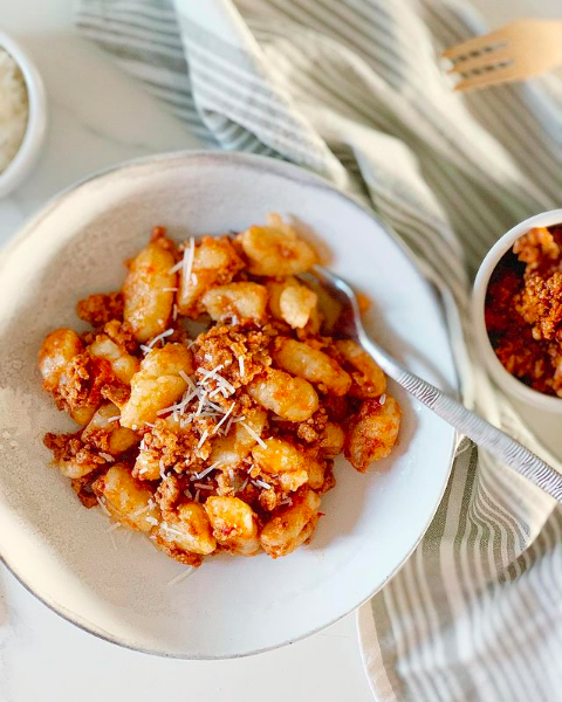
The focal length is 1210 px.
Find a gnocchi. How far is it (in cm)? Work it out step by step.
Position in the image: (214, 398)
Opposite edges: (46, 387), (397, 408)
Span in pixels = sqrt((397 - 46)^2 + (408 - 387)^2) = 352 px
Actual span ≈ 14.0 cm
Distance from the camera = focal length * actual span / span in pixels = 1210 * 14.0 / 352 = 48.1 cm
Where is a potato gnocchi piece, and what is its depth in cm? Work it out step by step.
Position in the image: (150, 290)
Opposite edges: (142, 341), (159, 235)
Span in pixels = sqrt((159 - 142)^2 + (341 - 235)^2) = 107 px
Actual span ≈ 4.3 cm
Distance from the camera = focal length * actual span / span in pixels = 1210 * 4.3 / 107 = 48.6 cm
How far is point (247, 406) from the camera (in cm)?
47.1
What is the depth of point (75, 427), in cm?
50.5
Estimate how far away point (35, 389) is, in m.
0.498
